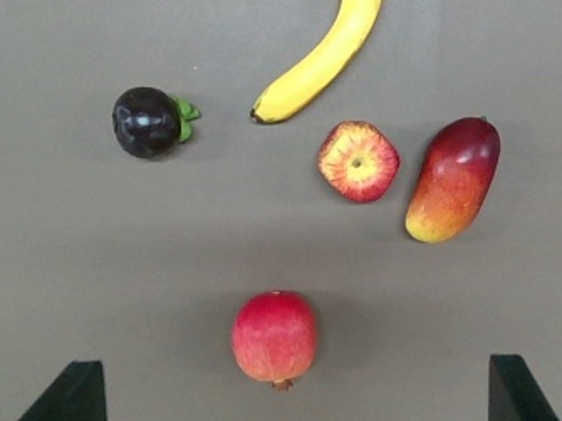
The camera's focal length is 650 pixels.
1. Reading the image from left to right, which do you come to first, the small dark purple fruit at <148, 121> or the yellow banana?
The small dark purple fruit
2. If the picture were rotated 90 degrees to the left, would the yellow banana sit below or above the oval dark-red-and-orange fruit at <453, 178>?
Below
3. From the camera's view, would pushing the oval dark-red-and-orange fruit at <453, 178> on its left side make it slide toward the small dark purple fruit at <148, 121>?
No
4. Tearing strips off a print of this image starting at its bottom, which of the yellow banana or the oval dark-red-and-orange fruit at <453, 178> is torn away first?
The oval dark-red-and-orange fruit
